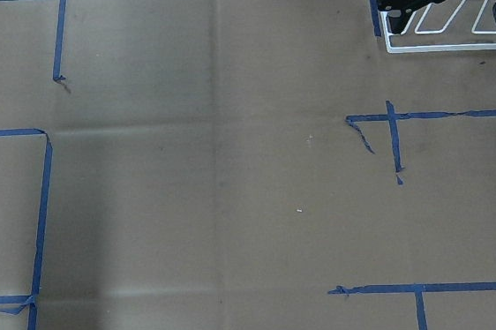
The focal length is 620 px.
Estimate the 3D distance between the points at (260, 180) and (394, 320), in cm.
24.4
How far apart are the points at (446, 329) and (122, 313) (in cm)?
39.9
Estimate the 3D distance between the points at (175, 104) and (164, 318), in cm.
30.2
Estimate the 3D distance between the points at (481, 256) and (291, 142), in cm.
28.4
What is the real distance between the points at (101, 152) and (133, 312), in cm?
22.9
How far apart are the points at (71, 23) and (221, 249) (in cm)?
43.4
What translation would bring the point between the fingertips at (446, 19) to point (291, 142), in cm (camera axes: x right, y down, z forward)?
-8.8, 11.1, 33.1
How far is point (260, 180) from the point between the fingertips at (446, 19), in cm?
37.2
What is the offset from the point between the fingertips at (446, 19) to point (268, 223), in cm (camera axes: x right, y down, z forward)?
-12.5, 21.9, 28.7
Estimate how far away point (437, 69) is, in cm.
90.3
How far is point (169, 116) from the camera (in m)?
0.898
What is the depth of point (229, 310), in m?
0.775
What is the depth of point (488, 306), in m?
0.765
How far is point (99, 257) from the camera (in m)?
0.813
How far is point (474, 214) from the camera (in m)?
0.808
